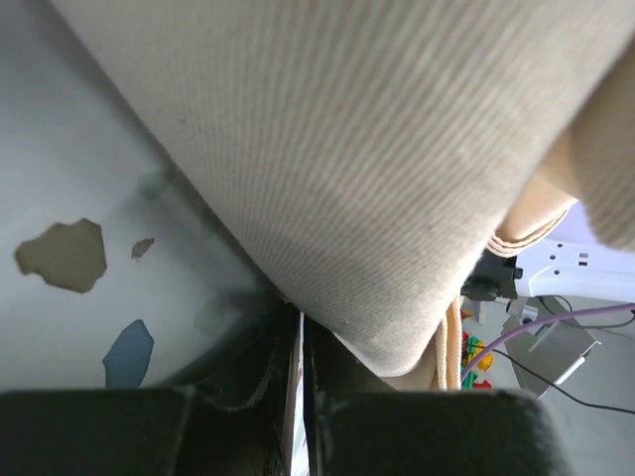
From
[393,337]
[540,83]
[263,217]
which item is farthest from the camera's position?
[393,337]

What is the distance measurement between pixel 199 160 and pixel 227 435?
0.132ft

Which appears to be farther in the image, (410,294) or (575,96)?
(410,294)

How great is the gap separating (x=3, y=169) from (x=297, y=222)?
0.130ft

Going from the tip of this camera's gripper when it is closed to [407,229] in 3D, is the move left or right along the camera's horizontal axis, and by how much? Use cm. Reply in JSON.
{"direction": "right", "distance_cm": 2.2}

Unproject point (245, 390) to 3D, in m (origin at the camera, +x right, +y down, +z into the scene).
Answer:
(-0.014, 0.027, 0.070)

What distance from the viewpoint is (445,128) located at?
0.048 metres

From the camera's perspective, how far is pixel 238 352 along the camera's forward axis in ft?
0.386

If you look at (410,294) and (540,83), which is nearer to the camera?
(540,83)

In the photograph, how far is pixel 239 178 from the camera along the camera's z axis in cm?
6.1

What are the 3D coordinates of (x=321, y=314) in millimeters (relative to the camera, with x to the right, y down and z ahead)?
(-1, 19, 98)

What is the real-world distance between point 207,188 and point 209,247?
2.3 cm

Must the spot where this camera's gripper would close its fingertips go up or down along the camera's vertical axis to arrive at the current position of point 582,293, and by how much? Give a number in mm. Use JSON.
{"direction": "down", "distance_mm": 34}

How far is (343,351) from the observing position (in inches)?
3.68

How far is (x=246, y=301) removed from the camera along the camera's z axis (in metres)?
0.114

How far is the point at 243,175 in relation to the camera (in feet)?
0.198

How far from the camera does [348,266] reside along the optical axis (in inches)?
2.92

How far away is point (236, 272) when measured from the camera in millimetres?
104

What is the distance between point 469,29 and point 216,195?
4.7 centimetres

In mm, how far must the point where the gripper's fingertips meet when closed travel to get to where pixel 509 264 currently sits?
384

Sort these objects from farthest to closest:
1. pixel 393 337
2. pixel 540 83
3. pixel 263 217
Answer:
1. pixel 393 337
2. pixel 263 217
3. pixel 540 83

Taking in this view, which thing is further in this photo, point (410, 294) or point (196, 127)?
point (410, 294)

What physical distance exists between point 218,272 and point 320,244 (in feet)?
0.119

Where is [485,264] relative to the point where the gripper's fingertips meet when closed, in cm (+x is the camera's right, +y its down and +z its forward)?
(20.6, 0.4, 32.3)

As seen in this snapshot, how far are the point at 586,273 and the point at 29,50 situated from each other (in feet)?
1.627

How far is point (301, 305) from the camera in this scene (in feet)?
0.340

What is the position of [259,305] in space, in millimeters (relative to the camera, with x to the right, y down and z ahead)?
(-21, 21, 124)
